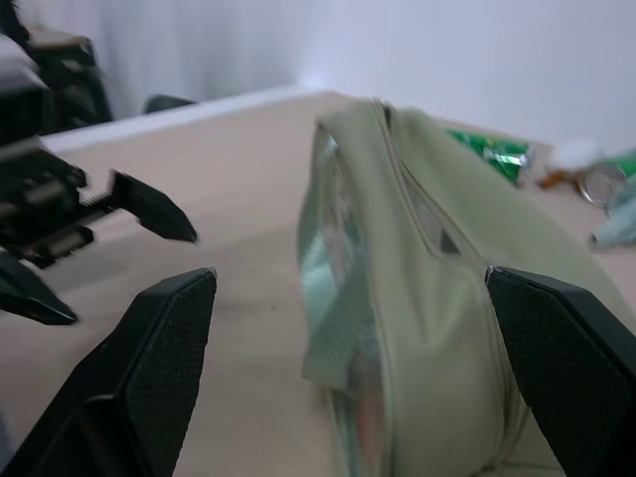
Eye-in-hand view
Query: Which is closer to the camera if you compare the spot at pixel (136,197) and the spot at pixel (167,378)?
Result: The spot at pixel (167,378).
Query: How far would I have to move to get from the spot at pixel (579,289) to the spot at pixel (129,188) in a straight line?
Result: Around 26.6 cm.
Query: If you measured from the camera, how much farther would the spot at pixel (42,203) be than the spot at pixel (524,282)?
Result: Around 13.0 cm.
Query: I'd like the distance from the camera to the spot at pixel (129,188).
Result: Around 26.8 cm.
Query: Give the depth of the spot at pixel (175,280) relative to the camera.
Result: Around 8.9 cm.
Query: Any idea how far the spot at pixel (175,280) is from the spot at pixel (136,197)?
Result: Around 20.3 cm.
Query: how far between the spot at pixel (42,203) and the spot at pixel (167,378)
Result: Around 19.7 cm.
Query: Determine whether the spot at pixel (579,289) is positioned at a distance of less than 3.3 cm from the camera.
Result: No.
